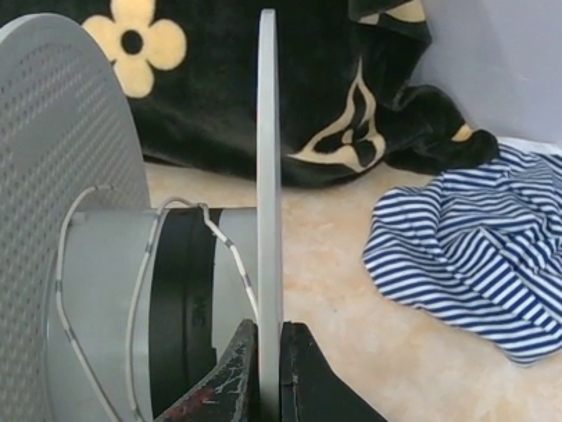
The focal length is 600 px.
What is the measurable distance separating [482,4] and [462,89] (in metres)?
0.110

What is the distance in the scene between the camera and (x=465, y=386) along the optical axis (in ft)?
1.811

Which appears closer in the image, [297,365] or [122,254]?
[297,365]

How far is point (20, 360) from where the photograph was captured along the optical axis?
0.143m

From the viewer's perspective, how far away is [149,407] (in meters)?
0.159

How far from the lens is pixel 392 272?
23.34 inches

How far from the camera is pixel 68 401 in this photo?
157 millimetres

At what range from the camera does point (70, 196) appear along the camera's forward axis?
175 millimetres

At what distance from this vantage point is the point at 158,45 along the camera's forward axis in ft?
1.856

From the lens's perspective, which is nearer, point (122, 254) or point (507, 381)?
point (122, 254)

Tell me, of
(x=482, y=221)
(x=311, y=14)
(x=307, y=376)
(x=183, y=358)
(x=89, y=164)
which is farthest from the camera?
(x=482, y=221)

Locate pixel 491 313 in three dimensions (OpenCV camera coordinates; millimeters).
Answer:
(197, 95, 549)

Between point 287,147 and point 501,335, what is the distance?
0.270 m

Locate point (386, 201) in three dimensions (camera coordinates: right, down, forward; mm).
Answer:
(113, -9, 642)

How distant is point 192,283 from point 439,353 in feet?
1.514

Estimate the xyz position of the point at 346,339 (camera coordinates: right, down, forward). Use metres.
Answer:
(0.065, 0.129, 0.592)

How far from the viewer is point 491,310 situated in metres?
0.549

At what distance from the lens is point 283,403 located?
9.2 centimetres

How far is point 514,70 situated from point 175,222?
0.545 meters

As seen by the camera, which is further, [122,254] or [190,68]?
[190,68]

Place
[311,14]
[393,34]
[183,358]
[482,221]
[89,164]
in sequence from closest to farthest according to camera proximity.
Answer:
[183,358] → [89,164] → [311,14] → [482,221] → [393,34]

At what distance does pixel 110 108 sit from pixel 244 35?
363 millimetres

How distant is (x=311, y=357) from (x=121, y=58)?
525 millimetres
